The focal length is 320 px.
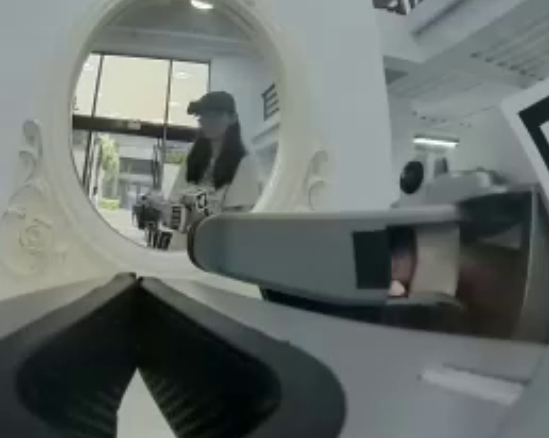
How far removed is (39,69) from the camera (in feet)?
1.62

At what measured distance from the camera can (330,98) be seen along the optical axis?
725mm

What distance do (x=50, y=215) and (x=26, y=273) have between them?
123 millimetres

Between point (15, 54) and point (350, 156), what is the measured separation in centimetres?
79.0

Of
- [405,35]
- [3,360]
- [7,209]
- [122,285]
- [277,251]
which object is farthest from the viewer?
[405,35]

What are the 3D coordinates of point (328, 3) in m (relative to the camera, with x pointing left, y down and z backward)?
(-0.184, -0.544, -0.765)

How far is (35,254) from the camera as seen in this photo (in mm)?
488

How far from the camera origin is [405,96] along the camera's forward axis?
12.175 ft

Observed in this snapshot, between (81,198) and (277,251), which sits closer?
(277,251)

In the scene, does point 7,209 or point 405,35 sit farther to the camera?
point 405,35

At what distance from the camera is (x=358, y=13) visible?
0.81m

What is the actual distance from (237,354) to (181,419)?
0.145 feet

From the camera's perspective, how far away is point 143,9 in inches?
22.46

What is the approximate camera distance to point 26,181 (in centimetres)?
47.9

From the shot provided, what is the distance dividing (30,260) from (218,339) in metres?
0.60

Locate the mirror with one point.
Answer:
(171, 113)

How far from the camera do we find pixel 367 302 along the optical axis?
5.12 inches

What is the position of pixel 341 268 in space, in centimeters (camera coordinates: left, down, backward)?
(-2.4, 1.8, -12.4)
